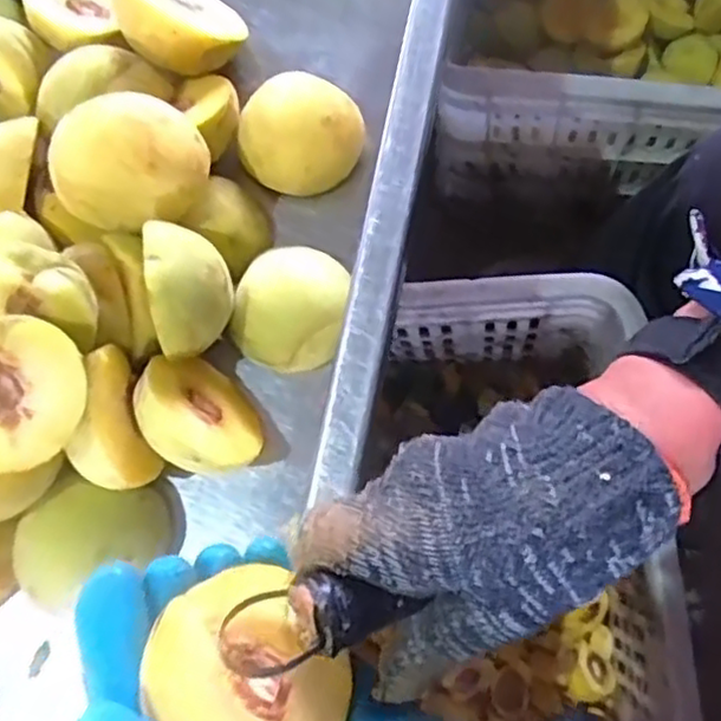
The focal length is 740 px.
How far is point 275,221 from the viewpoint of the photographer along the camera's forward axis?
15.73 inches

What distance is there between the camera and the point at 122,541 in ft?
1.13

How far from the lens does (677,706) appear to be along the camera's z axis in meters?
0.45

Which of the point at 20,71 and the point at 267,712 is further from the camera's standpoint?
the point at 20,71

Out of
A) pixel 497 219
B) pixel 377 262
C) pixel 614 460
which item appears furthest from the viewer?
pixel 497 219

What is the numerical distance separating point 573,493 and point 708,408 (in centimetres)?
5.4

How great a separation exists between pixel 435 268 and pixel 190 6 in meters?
0.47

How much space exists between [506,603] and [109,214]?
0.24 meters

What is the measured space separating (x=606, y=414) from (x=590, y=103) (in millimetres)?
392

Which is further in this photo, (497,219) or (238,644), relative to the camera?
(497,219)

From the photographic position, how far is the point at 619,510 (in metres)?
0.23

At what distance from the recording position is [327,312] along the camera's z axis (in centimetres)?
35.9

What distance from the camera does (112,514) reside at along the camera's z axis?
34.8cm

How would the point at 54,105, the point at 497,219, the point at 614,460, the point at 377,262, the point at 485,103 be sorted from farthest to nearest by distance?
the point at 497,219 > the point at 485,103 > the point at 54,105 > the point at 377,262 > the point at 614,460

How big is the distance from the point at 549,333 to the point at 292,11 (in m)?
0.31

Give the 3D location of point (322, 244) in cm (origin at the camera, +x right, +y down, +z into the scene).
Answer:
(-2.0, -6.3, 39.4)

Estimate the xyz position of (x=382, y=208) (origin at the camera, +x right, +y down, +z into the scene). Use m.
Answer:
(0.011, -0.072, 0.343)

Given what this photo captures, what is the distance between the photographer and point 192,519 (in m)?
0.47

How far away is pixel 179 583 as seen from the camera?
0.26 metres

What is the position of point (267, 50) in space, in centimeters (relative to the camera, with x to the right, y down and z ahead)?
(-5.4, -18.2, 42.2)

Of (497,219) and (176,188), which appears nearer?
(176,188)

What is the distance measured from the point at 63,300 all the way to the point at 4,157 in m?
0.10

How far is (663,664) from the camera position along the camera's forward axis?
46.1cm
